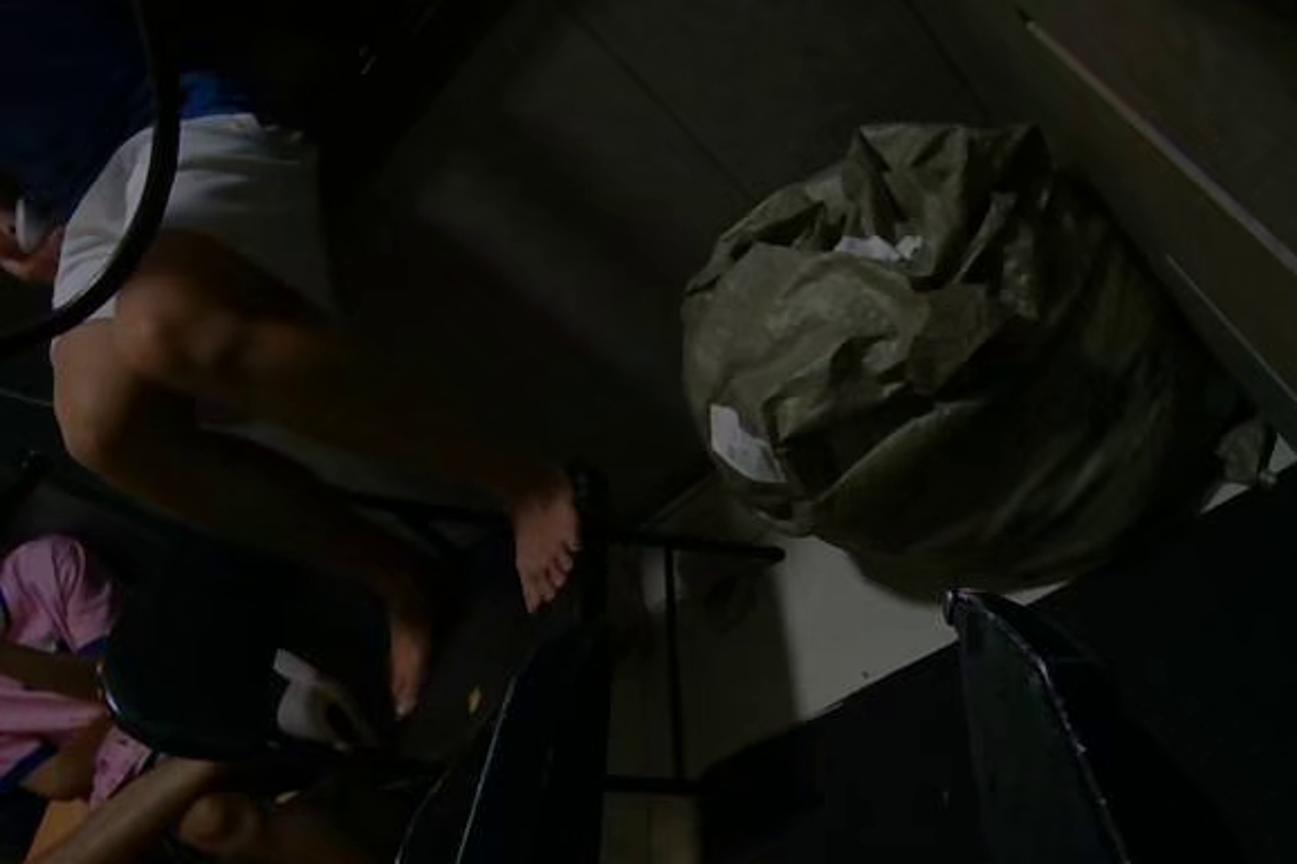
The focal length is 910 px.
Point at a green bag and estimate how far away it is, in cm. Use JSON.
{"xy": [966, 348], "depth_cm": 83.4}
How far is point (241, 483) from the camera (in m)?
1.073
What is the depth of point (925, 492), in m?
0.959
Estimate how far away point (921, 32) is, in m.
1.103
